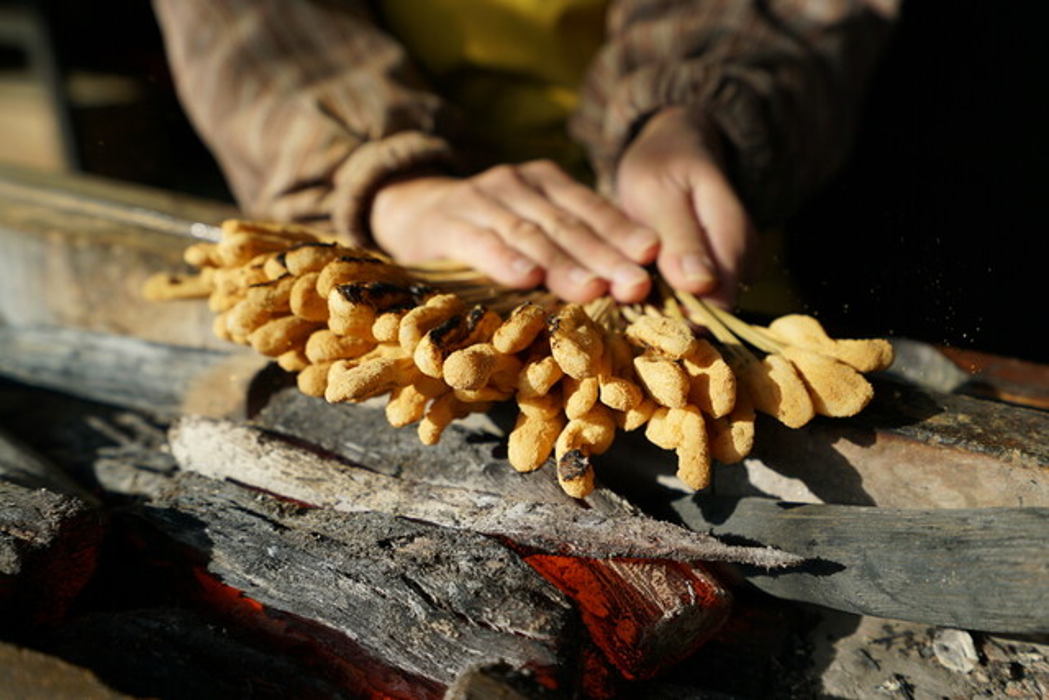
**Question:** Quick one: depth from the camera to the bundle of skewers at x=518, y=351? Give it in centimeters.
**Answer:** Roughly 52.9 centimeters.

